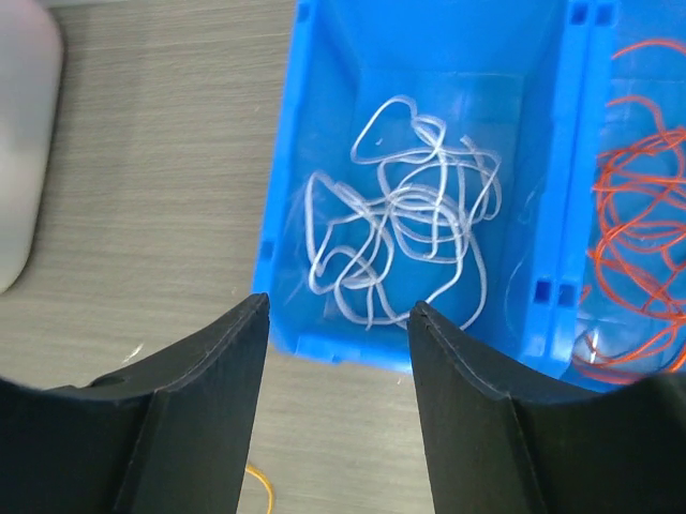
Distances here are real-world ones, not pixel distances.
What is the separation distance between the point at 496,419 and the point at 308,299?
0.227 m

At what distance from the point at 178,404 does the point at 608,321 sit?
0.979ft

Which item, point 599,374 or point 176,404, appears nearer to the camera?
point 176,404

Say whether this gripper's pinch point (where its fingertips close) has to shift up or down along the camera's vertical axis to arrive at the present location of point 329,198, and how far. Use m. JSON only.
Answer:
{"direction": "up", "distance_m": 0.058}

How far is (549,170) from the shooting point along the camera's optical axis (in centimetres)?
19.6

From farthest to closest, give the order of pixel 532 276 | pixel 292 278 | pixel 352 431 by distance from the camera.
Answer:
pixel 352 431, pixel 292 278, pixel 532 276

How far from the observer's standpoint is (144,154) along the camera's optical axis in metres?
0.379

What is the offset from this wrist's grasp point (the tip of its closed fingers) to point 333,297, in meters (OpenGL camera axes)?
(-0.005, -0.013, -0.168)

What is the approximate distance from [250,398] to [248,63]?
1.056 ft

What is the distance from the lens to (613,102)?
28.9 centimetres

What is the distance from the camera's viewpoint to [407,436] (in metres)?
0.312

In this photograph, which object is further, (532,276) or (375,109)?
(375,109)

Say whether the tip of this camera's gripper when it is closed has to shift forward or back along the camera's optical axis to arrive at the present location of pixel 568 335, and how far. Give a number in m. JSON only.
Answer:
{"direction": "forward", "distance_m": 0.041}

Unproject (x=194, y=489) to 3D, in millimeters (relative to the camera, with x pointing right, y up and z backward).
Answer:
(-29, -45, -79)

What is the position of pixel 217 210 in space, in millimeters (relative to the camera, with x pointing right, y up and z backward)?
(-109, 39, -358)

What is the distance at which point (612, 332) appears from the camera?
28.3 cm

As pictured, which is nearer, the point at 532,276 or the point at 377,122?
the point at 532,276

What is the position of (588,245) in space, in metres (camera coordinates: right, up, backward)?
(0.168, 0.007, -0.286)

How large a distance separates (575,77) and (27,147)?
1.402 ft

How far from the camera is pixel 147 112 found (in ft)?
1.249

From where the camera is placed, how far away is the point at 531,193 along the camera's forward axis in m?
0.227

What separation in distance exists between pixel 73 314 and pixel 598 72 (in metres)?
0.440

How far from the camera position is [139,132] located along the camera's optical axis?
38.1 centimetres

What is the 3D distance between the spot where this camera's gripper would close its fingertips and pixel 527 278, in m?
0.108

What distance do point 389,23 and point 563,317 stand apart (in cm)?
20.5

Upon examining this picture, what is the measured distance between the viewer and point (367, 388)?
0.321m

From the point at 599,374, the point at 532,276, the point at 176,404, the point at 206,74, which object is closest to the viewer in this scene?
the point at 176,404
